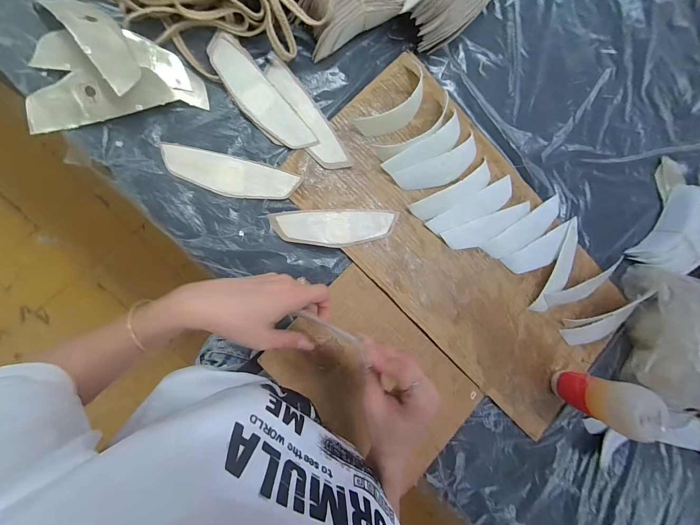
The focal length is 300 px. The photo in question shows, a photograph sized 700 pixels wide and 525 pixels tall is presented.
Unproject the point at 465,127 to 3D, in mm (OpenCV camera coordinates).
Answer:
(179, -208, 463)

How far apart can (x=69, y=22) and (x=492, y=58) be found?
1.816 ft

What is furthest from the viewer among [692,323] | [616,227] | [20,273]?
[20,273]

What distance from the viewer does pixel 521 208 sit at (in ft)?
1.54

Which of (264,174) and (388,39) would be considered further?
(388,39)

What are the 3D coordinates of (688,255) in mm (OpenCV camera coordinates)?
(566, -11, 500)

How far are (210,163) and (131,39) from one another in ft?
0.52

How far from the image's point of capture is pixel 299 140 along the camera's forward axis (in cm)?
41.2

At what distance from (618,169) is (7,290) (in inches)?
65.23

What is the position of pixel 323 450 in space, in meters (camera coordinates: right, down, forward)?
(-0.025, 0.179, 0.286)

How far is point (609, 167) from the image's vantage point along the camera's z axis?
0.53 meters

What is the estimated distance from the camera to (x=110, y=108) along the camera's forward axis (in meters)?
0.36

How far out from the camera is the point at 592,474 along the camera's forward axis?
1.601 feet

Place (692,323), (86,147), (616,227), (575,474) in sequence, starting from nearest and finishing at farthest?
(86,147) < (692,323) < (575,474) < (616,227)

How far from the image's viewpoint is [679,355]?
41.2 cm

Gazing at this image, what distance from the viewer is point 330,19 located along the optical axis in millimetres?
387

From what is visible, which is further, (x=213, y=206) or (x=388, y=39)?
(x=388, y=39)

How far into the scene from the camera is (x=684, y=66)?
1.934ft

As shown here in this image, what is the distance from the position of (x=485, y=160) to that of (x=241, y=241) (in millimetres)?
380

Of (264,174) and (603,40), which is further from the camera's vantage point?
(603,40)

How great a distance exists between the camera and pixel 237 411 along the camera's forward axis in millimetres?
248

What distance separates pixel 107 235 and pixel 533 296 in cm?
126.6

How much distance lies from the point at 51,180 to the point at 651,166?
1606 millimetres
